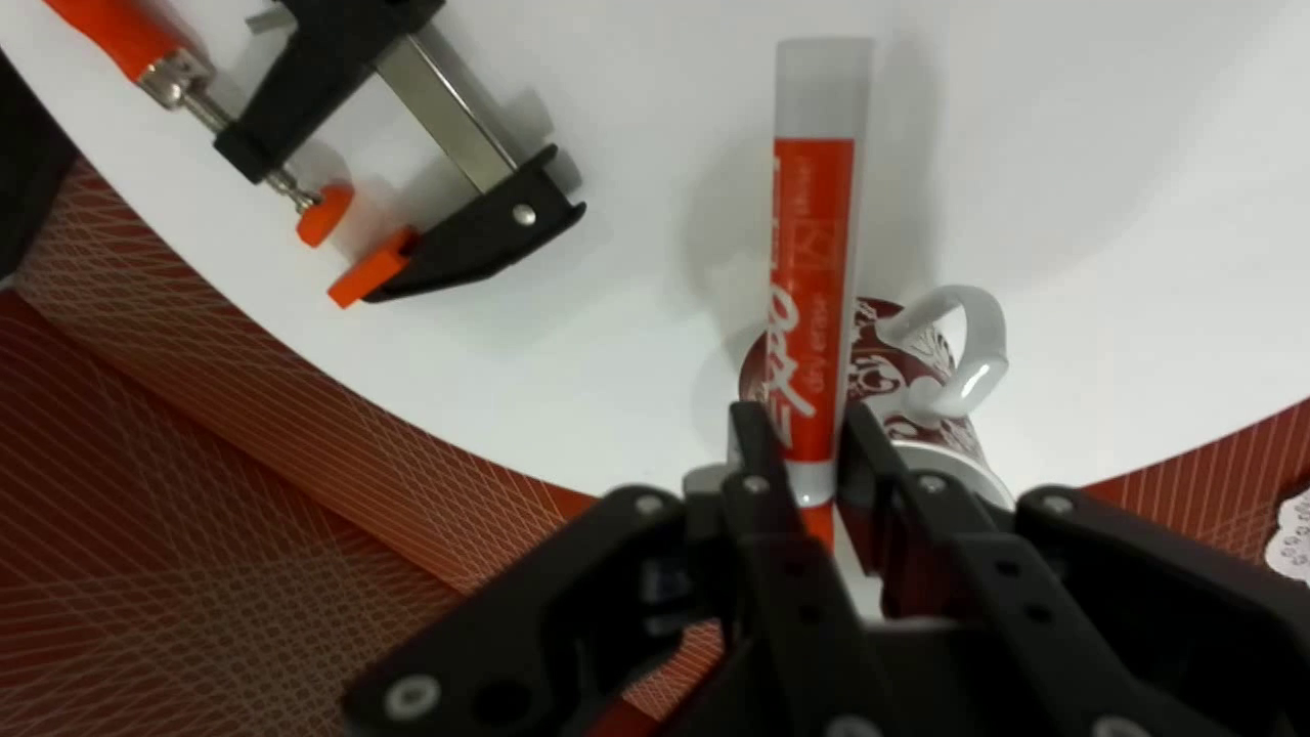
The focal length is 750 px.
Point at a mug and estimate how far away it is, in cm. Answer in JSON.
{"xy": [877, 375], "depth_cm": 25.1}
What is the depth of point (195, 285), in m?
0.653
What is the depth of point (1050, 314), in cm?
29.9
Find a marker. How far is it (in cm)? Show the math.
Position in the image: (816, 296)
Edges: (771, 290), (849, 295)
Size in pixels = sqrt((849 - 771)^2 + (295 - 290)^2) = 78 px
Actual size: about 1.5 cm
Distance = focal length * actual size / size in pixels = 750 * 1.5 / 78 = 14.4 cm
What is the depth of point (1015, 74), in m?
0.247
